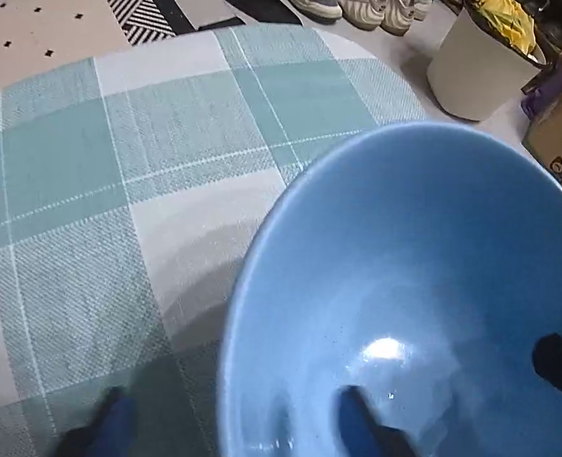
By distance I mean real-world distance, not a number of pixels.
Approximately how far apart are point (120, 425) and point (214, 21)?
3.174 ft

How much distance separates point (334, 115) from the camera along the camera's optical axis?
8.80 inches

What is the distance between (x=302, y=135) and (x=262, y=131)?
0.073 ft

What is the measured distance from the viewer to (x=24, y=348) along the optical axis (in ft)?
0.448

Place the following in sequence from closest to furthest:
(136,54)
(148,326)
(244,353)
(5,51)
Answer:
(244,353) → (148,326) → (136,54) → (5,51)

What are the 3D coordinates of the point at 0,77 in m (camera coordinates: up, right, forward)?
(0.383, -0.622, 0.682)

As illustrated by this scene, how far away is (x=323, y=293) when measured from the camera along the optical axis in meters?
0.140

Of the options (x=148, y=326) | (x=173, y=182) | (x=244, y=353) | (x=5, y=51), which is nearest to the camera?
(x=244, y=353)

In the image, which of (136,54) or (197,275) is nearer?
(197,275)

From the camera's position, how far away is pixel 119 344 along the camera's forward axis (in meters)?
0.148

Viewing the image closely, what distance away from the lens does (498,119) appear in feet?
3.279

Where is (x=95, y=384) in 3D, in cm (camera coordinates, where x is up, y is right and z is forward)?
(-6.3, -7.7, 13.9)

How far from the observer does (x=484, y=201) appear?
0.456ft

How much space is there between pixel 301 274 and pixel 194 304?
0.210 feet

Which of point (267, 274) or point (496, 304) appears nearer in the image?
point (267, 274)

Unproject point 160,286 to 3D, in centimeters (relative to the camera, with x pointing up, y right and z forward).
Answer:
(-2.5, -5.2, 16.2)

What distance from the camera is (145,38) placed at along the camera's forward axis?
799 millimetres

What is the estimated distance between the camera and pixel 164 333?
0.155 m

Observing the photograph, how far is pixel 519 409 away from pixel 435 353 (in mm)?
52

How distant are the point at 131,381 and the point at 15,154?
13.4cm

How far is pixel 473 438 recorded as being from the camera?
0.147 metres

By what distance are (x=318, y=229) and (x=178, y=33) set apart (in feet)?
2.907
